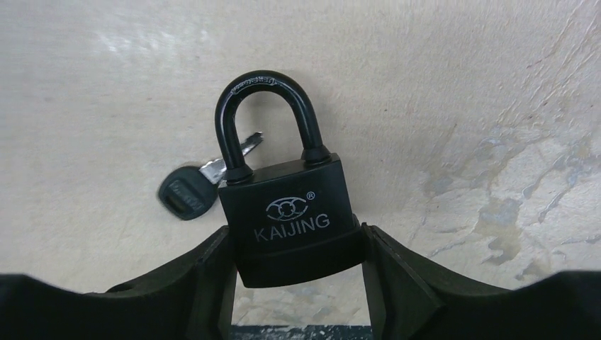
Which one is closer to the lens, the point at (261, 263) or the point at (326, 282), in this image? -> The point at (261, 263) is closer to the camera.
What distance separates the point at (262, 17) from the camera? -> I'd estimate 13.5 centimetres.
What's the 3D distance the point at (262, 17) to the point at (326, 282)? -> 14.9 centimetres
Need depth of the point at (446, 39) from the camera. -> About 14.3 centimetres.
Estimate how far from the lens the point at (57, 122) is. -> Approximately 14.6 centimetres.
